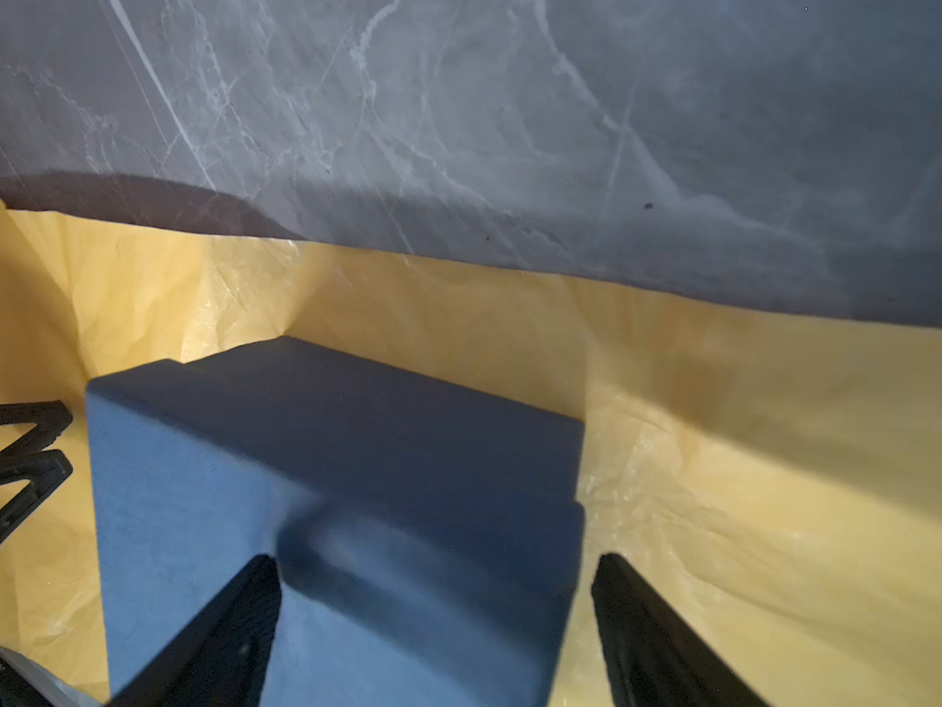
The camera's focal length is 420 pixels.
how much further does the gripper need to advance to be level with the wrapping paper @ column 817, row 481
Roughly is fine. Reply in plain English. 3 cm.
lateral delta fingertips to the wrapping paper @ column 817, row 481
Roughly is fine. Reply in plain English. Roughly 11 cm to the right.
